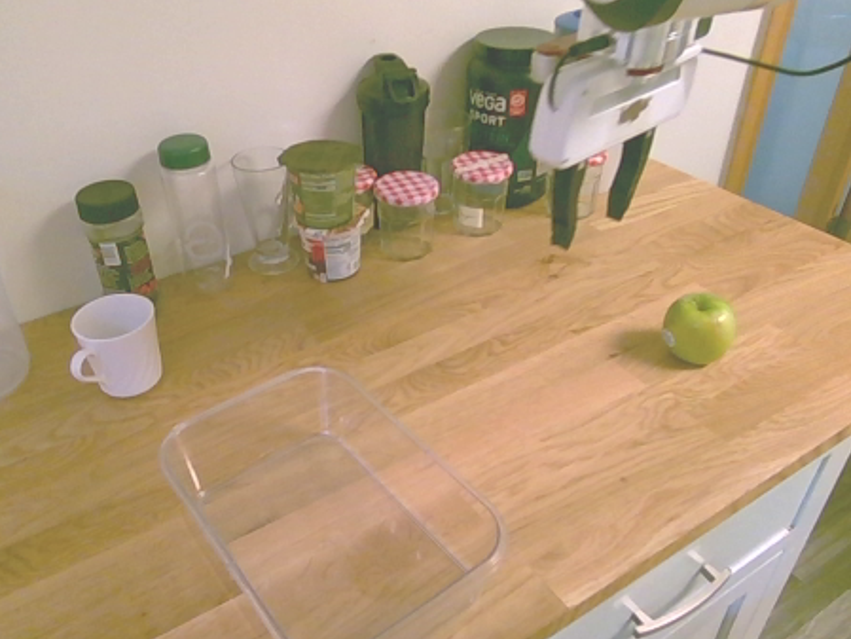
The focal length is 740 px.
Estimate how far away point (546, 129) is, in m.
0.593
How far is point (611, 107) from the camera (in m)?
0.613
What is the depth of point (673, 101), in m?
0.680
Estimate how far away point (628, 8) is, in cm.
45.6
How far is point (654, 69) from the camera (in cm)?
60.6
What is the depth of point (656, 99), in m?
0.657
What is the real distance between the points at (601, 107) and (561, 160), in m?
0.057
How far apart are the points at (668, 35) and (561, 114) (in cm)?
10.0
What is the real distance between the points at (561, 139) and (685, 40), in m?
0.130
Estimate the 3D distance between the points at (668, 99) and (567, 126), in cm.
15.3
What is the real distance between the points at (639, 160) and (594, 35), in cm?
15.7
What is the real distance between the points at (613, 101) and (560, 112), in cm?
6.7
